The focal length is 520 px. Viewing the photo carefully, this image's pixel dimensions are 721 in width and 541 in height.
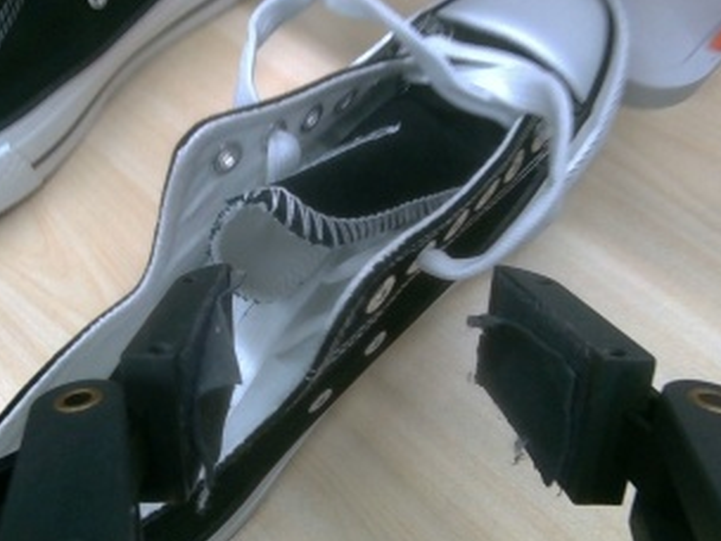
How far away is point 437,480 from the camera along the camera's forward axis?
0.170m

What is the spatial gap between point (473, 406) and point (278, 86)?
0.153 m

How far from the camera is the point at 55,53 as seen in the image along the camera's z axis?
18.5cm

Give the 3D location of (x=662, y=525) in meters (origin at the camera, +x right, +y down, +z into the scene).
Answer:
(0.037, 0.031, 0.067)

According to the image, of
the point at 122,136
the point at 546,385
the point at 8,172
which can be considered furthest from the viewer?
the point at 122,136

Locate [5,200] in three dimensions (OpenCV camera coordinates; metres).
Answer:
(-0.147, -0.029, 0.199)

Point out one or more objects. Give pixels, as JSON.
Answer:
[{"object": "loose laces", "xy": [558, 157]}]

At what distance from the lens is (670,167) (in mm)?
204

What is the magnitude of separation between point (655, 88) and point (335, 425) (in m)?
0.173

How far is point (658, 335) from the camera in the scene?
0.183m

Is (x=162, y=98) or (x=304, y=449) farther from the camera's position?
(x=162, y=98)

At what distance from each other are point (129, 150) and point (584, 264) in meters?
0.189

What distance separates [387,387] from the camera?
18.1cm

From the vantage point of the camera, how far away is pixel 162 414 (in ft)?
0.224

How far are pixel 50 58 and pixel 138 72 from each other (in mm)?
48

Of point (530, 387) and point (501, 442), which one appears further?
point (501, 442)

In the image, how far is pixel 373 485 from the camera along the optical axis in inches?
6.70

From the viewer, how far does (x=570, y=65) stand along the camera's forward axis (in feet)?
0.551
